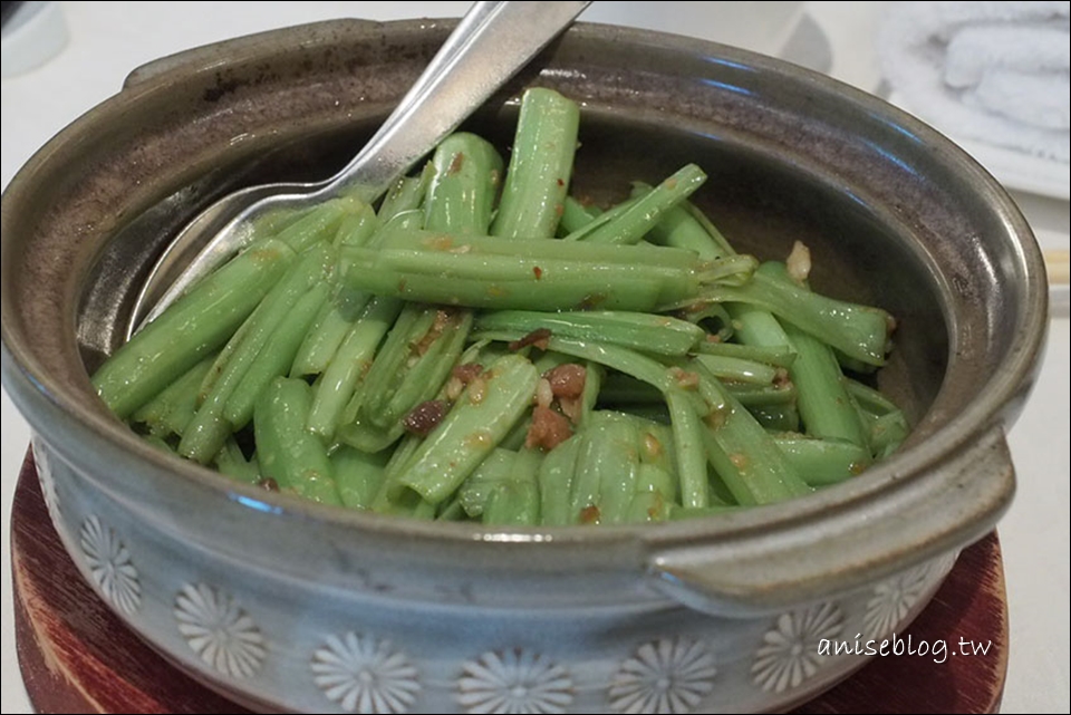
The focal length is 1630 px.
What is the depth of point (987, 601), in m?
0.34
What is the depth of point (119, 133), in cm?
35.8
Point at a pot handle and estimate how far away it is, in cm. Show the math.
Pixel: (845, 539)
Endpoints: (671, 596), (1012, 482)
Apparent span = √((1012 − 671)² + (596 − 482)²) = 360 px
True span ≈ 5.9 cm
Distance = focal length × true span / apparent span = 1630 × 5.9 / 360 = 26.7 cm
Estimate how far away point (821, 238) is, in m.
0.40
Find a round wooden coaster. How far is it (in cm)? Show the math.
Pixel: (145, 683)
Endpoints: (18, 629), (1002, 656)
Apparent span = √((1002 − 18)² + (656 − 629)²) = 984 px
True span ≈ 19.7 cm
Distance = focal length × true span / apparent span = 1630 × 19.7 / 984 = 32.6 cm
